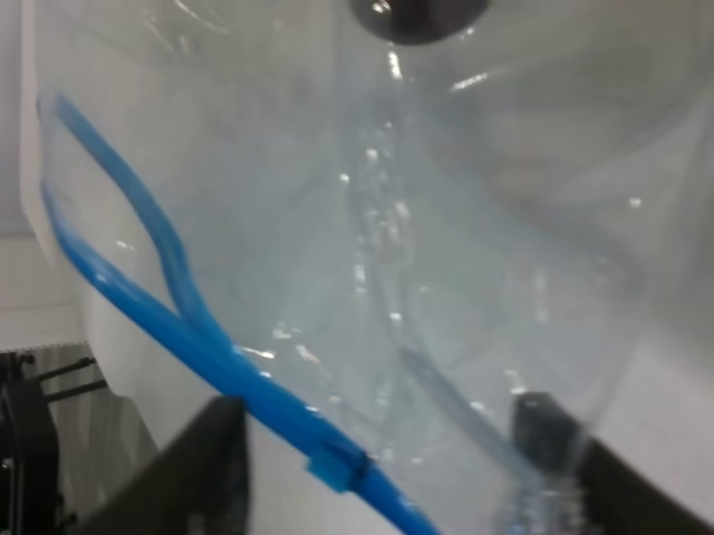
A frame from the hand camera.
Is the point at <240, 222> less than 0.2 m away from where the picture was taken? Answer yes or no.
No
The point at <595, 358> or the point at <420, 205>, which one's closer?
The point at <595, 358>
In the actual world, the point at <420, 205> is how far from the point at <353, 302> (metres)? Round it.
Approximately 0.05 m
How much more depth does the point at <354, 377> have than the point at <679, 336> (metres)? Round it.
Approximately 0.11 m
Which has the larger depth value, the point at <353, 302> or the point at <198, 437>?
The point at <353, 302>
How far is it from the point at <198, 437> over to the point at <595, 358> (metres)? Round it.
Approximately 0.11 m
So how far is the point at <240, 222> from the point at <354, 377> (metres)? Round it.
Approximately 0.12 m
